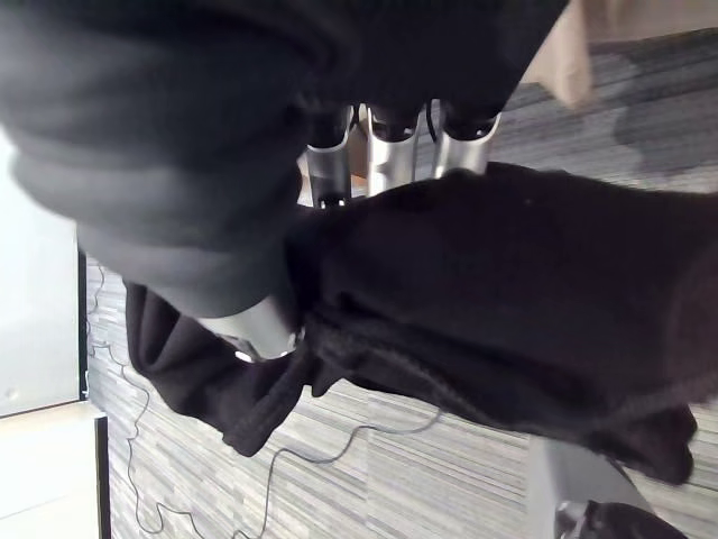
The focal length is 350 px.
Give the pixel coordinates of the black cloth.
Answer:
(505, 303)

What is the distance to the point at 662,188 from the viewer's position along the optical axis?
446mm

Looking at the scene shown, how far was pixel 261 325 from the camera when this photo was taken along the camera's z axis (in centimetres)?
9.6

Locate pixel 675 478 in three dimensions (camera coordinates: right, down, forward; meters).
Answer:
(0.146, 0.084, 0.153)

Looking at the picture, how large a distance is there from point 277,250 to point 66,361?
2388 millimetres

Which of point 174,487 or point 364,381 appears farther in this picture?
point 174,487

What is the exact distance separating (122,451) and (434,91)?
201.6 centimetres

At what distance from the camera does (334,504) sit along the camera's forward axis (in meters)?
0.80

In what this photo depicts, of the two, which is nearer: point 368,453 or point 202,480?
point 368,453

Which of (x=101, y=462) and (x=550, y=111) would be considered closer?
(x=550, y=111)

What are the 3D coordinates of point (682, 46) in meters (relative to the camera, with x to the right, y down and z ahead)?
(0.416, -0.293, 0.421)

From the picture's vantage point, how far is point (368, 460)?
739 millimetres

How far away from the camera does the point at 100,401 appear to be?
1840 millimetres

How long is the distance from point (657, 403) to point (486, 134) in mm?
121

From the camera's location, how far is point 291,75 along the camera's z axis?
0.213 ft

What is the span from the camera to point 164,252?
71 mm

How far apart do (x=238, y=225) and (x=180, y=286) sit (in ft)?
0.07

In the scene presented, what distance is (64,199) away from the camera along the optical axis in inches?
2.62
